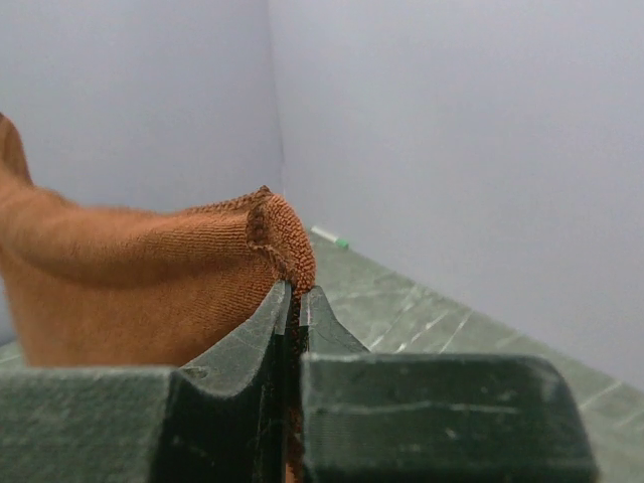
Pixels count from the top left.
true distance the spot at pixel (205, 69) to the spot at pixel (531, 31): 606 millimetres
camera depth of the spot at pixel (201, 78): 885 millimetres
closer to viewer the spot at pixel (309, 38) vs the spot at pixel (531, 31): The spot at pixel (531, 31)
